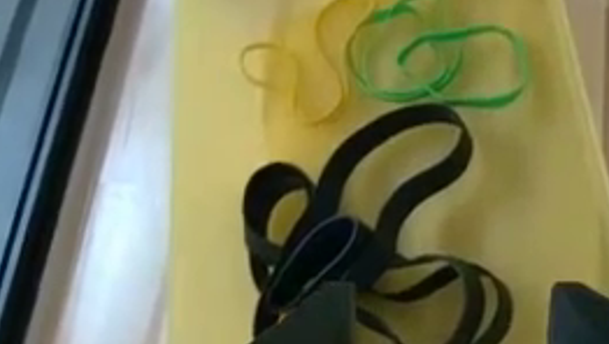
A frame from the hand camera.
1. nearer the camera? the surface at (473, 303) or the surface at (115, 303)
the surface at (473, 303)
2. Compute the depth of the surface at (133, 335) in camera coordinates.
16.4 in
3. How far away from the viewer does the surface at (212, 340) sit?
14.0 in
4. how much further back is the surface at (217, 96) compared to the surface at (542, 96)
2.3 in
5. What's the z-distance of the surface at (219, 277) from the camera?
14.5 in
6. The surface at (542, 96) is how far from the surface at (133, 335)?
9.8 in
